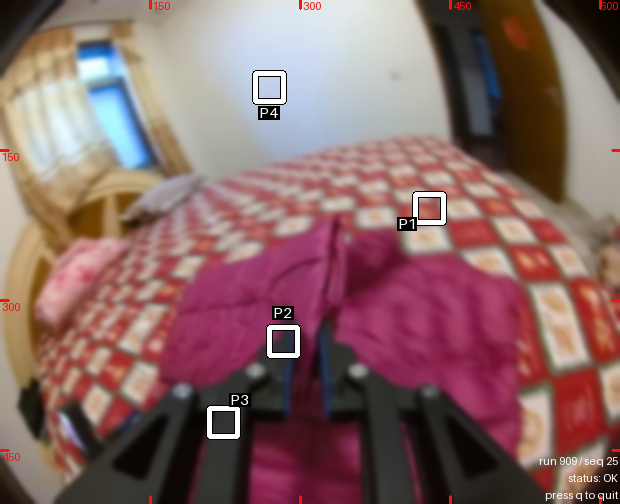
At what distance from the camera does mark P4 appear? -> 1752 millimetres
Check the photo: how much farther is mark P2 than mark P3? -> 44 millimetres
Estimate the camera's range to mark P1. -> 473 millimetres
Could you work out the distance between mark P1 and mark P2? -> 486 millimetres
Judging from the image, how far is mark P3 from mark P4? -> 2315 millimetres
